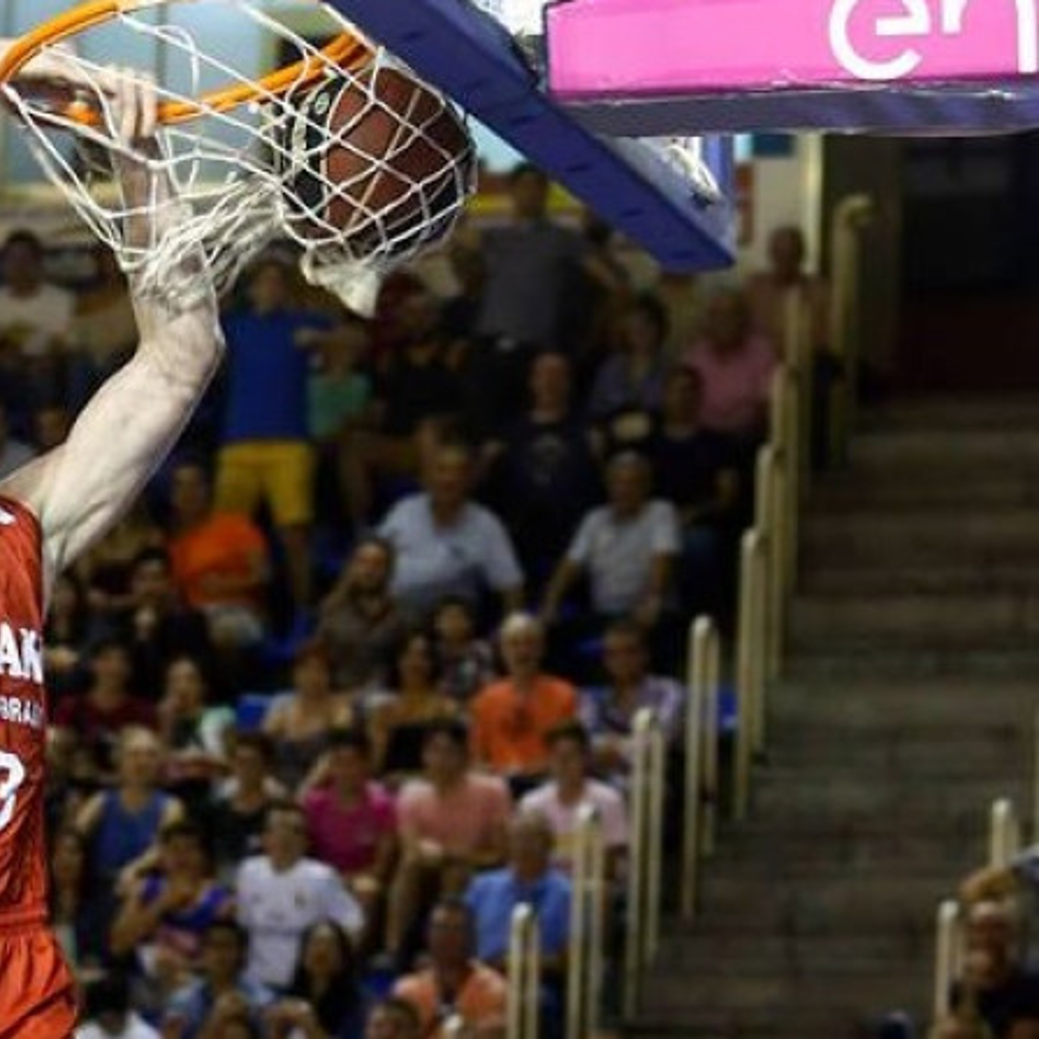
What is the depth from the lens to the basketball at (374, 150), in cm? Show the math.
Edge pixels: (272, 162), (476, 161)
Real size across the line of sight ≈ 30.7 cm
Size in pixels = √((476 - 272)² + (162 - 161)²) = 204 px
Focal length ≈ 3930 px
Depth = focal length · real size / size in pixels = 3930 · 30.7 / 204 = 591.4 cm
